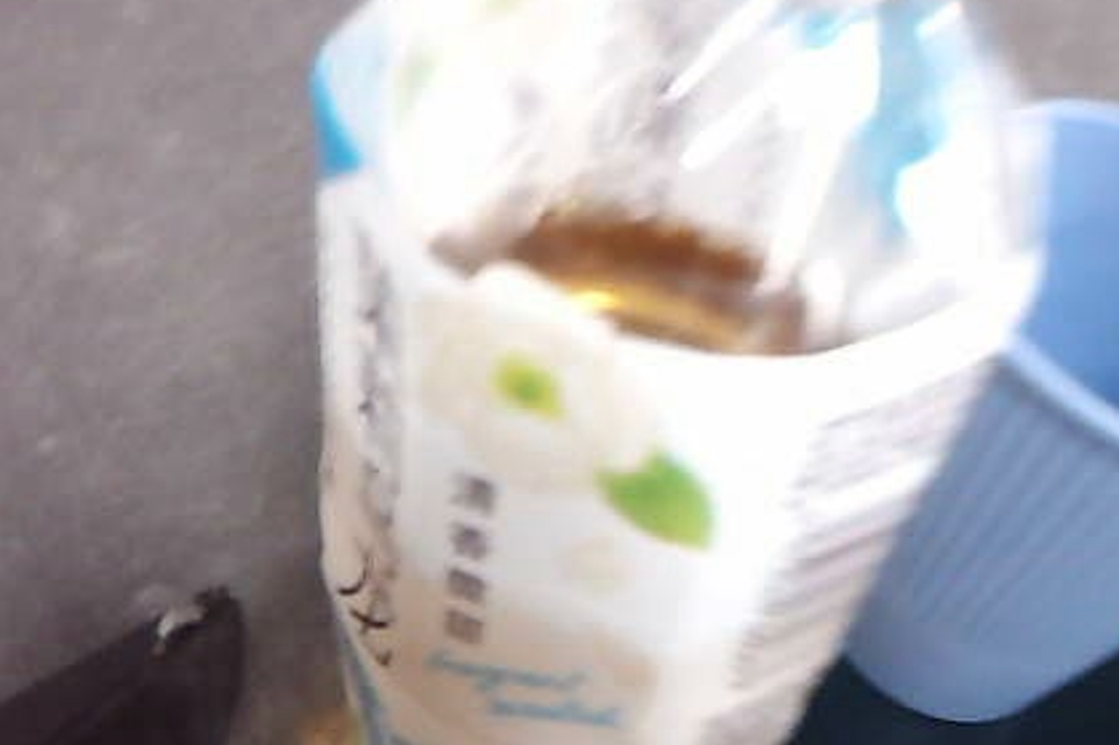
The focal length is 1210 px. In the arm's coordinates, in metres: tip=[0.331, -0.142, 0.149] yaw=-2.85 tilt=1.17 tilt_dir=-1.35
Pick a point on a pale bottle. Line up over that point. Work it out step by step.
Pale bottle: at (628, 567)
Going straight down, the gripper lands at: (708, 615)
Gap right in the image ≈ -0.010 m
Gap up in the image ≈ -0.006 m, after correcting for the viewing angle (in raw pixels, the point is above the landing spot)
Image right, in the arm's axes = (cos(yaw), sin(yaw)) = (cos(-2.85), sin(-2.85)) = (-0.958, -0.287)
Image up, in the arm's axes = (-sin(yaw), cos(yaw)) = (0.287, -0.958)
Move = gap right · image right + gap up · image up = -0.010 · (-0.958, -0.287) + (-0.006) · (0.287, -0.958) = (0.008, 0.009) m
Goal = tip + move = (0.331, -0.142) + (0.008, 0.009) = (0.339, -0.133) m
Distance to move = √(0.008² + 0.009²) = 0.012 m
Lined up already (within 0.02 m)? 0.012 < 0.02, so yes
